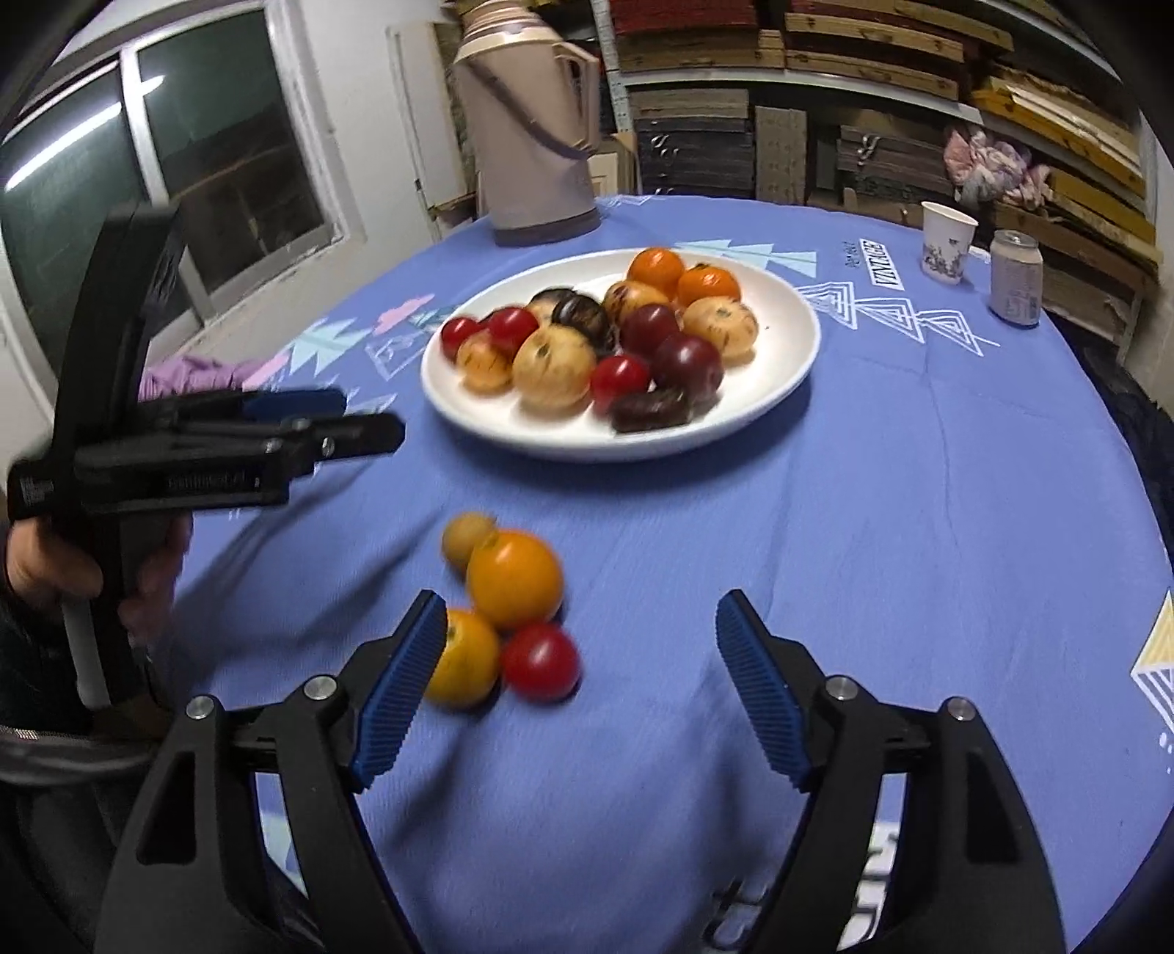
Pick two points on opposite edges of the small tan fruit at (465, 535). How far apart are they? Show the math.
True size ~ 2.7 cm
Edge pixels: (447, 562), (482, 512)
Size in pixels = sqrt((482 - 447)**2 + (562 - 512)**2) = 61 px
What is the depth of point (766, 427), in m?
0.23
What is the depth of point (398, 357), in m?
0.37
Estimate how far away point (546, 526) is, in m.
0.21
